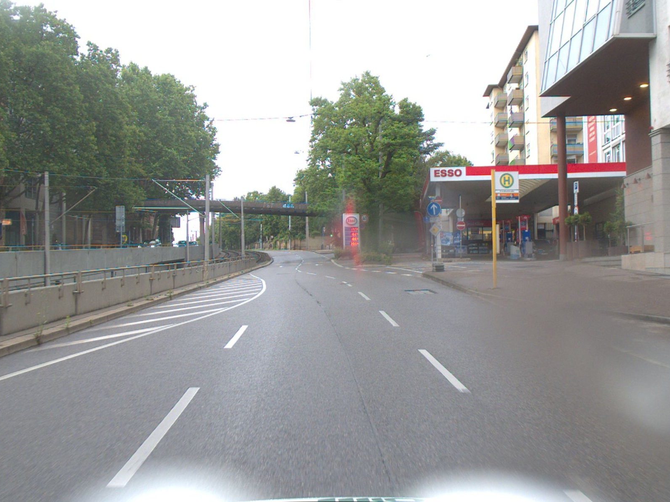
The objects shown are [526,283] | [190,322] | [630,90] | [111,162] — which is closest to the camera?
[190,322]

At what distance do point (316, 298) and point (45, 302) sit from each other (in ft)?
28.8

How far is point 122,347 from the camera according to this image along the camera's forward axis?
33.9 ft

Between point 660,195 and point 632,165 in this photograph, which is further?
point 632,165

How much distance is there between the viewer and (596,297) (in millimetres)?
15952

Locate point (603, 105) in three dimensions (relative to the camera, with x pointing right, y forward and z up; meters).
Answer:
(12.00, 30.17, 6.21)

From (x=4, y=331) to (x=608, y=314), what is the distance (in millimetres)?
11434

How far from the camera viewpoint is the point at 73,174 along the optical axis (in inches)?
2242

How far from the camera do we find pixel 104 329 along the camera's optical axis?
41.6ft

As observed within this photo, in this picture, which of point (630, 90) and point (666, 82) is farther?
point (630, 90)

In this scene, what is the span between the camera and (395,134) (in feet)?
151

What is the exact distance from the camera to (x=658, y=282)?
57.7 feet

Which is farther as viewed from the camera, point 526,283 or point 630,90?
point 630,90

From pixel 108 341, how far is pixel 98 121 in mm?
54808

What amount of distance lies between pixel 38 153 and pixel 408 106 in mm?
28863

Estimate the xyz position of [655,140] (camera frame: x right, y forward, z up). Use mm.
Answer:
(10227, 21571, 3356)

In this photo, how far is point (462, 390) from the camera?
7.41 m

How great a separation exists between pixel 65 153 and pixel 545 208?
50.0 metres

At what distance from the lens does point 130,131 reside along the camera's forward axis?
75.5m

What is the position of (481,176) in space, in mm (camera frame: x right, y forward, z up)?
(10373, 47851, 5059)

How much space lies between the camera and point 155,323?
13750mm

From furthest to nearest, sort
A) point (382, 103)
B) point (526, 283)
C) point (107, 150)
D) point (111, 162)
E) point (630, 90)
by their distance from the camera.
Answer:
1. point (111, 162)
2. point (107, 150)
3. point (382, 103)
4. point (630, 90)
5. point (526, 283)

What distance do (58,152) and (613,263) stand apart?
48.7 m
